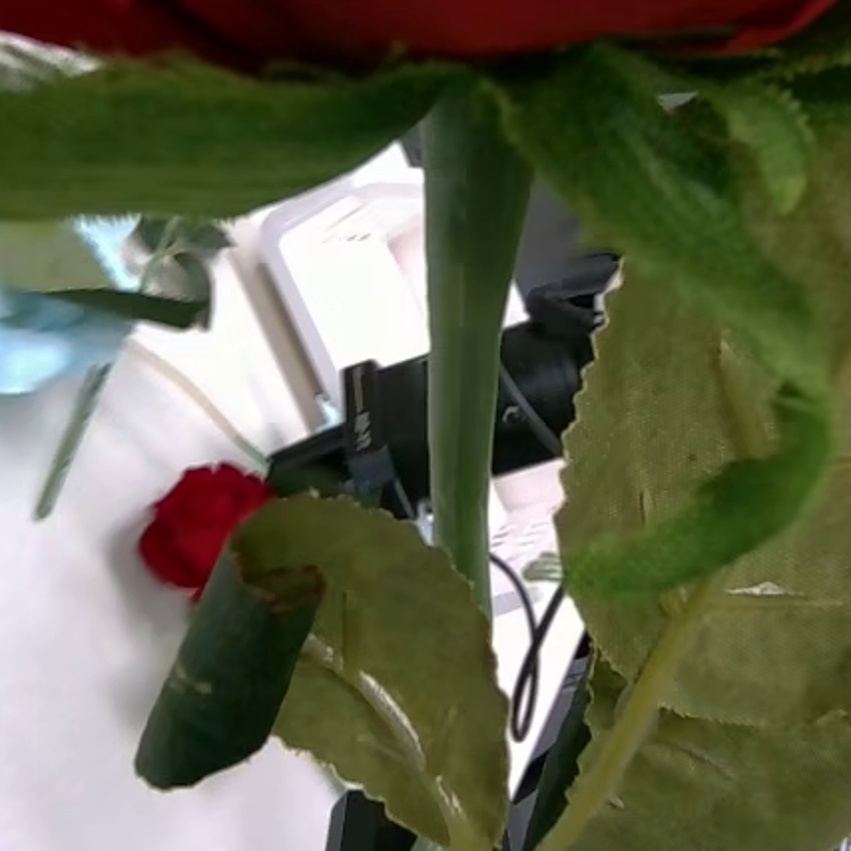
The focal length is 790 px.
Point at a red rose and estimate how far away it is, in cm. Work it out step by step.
Pixel: (186, 535)
Edges: (157, 574), (238, 468)
Span in pixels = √((238 − 157)² + (574 − 468)²) = 133 px
True span ≈ 7.6 cm
Distance from the camera = focal length × true span ÷ span in pixels = 790 × 7.6 ÷ 133 = 45.1 cm
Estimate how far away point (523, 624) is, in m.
0.810
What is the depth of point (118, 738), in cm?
38.9
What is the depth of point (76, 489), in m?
0.420
